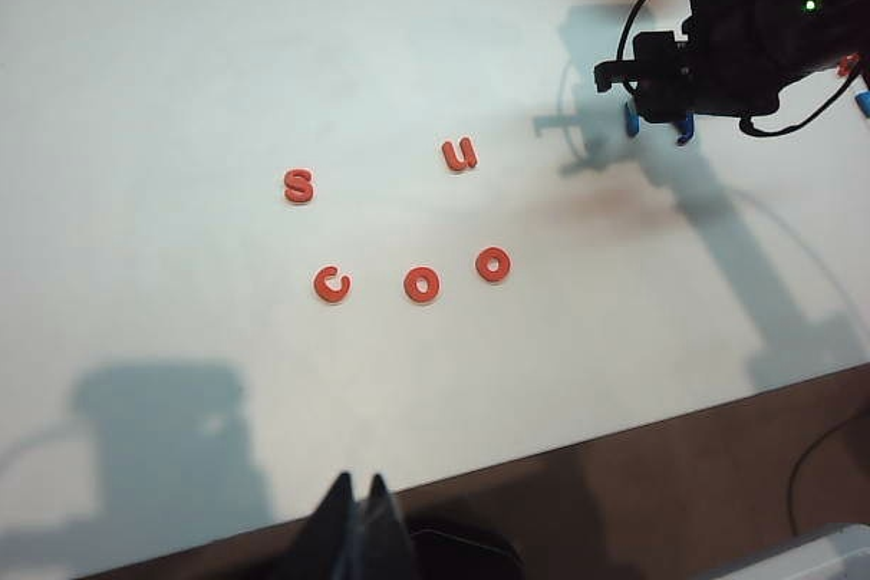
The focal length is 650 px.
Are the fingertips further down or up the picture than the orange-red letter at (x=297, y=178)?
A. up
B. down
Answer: B. down
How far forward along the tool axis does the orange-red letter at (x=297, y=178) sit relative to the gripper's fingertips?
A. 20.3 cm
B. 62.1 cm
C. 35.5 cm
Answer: C. 35.5 cm
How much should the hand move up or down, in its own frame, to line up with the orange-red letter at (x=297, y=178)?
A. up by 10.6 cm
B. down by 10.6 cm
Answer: B. down by 10.6 cm
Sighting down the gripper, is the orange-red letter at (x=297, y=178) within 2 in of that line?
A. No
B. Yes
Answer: A. No
